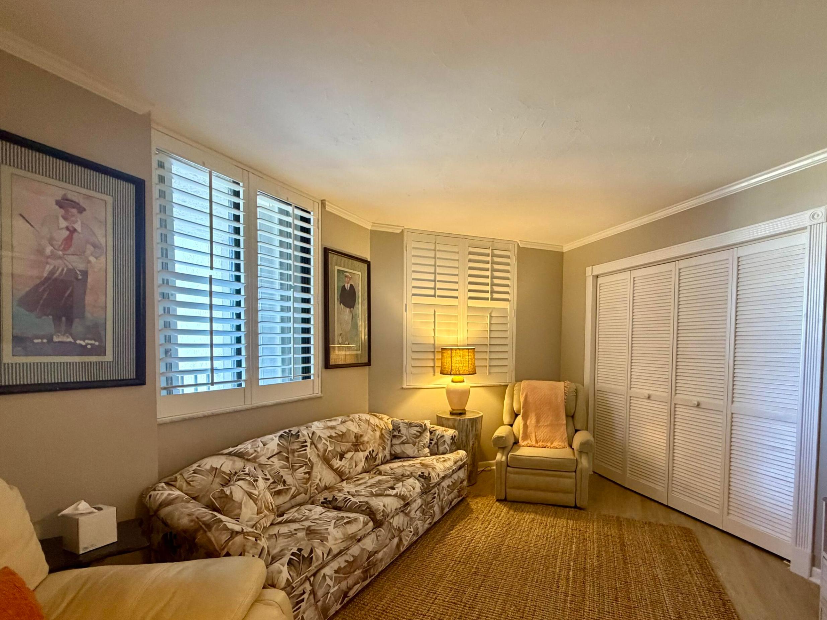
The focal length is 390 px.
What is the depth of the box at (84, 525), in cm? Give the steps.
Opposite edges: (61, 528), (116, 528)
Actual span ≈ 21.8 cm
Apparent span = 116 - 61 = 55 px
Depth = focal length × actual span / apparent span = 390 × 21.8 / 55 = 154.6 cm
